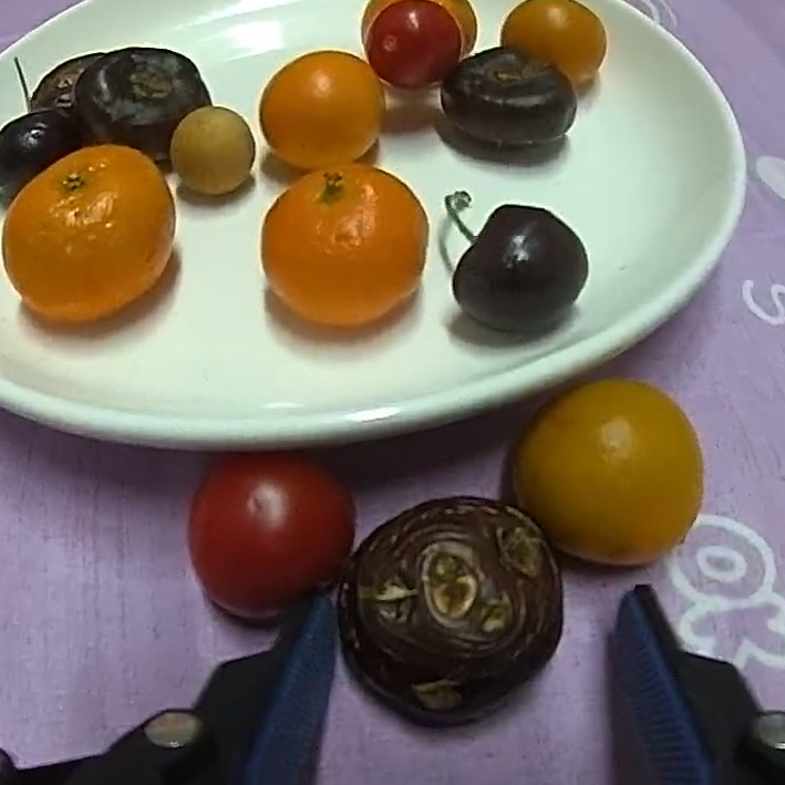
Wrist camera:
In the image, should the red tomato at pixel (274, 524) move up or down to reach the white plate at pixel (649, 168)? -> up
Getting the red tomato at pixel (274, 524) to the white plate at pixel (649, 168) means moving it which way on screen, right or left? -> right
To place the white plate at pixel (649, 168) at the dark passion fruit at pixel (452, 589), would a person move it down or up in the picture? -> down
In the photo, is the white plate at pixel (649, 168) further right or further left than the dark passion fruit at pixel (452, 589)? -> right
